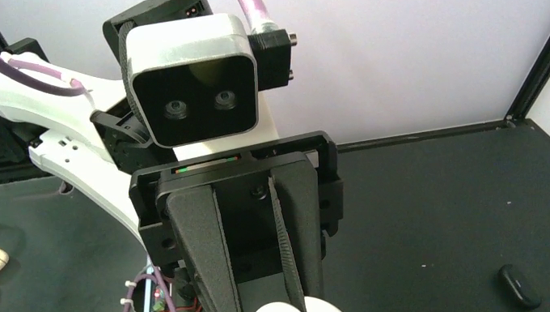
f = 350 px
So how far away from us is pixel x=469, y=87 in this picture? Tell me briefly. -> About 77.7 centimetres.
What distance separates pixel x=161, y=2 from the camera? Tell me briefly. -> Depth: 19.5 centimetres.
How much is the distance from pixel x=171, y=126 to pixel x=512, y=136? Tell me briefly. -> Roughly 84.1 centimetres.
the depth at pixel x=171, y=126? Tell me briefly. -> Maybe 13.0 centimetres.
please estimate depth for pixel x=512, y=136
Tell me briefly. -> About 75.9 centimetres from the camera.
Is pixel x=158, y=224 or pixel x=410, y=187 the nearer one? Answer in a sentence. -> That would be pixel x=158, y=224.
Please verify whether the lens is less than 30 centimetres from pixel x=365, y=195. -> Nope.
